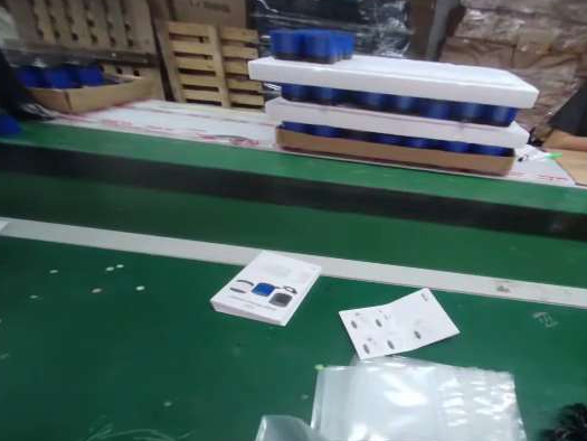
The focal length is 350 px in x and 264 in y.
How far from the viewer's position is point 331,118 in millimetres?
754

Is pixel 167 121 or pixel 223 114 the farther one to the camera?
pixel 223 114

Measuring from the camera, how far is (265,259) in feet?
1.35

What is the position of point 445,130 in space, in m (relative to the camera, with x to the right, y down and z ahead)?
(0.302, -0.238, 0.694)

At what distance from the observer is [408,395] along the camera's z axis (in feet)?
0.81

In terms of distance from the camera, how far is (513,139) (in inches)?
26.59

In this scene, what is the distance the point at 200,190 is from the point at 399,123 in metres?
0.42

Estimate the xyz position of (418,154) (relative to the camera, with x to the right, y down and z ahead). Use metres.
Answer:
(0.262, -0.186, 0.736)

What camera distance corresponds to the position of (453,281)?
0.38 meters

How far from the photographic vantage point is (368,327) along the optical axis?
0.32m

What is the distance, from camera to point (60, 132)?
884 mm

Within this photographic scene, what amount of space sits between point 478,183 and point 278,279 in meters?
0.50

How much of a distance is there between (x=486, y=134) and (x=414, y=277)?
1.642 ft

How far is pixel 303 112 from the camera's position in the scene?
0.78m

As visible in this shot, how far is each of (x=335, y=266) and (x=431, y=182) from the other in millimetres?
370

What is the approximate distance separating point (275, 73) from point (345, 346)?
25.62 inches

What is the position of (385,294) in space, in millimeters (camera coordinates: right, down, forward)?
(99, 106, 363)

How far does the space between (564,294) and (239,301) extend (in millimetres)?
372

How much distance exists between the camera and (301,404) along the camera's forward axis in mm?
260
